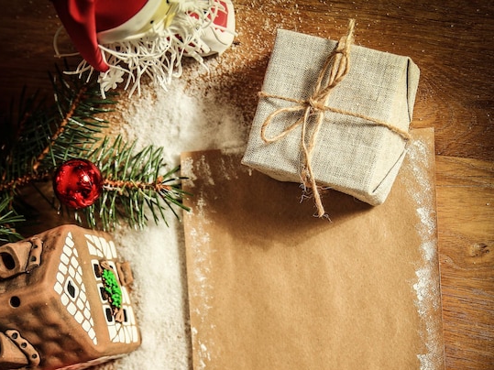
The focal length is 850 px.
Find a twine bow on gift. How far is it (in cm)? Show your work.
Pixel: (318, 111)
Endpoints: (303, 195), (353, 21)
Apparent size = √((353 − 303)² + (195 − 21)²) = 181 px
Real size ≈ 10.4 cm
Distance = focal length × real size / apparent size = 850 × 10.4 / 181 = 48.8 cm
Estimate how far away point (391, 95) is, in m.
0.483
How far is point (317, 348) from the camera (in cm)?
53.0
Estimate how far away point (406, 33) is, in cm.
52.5
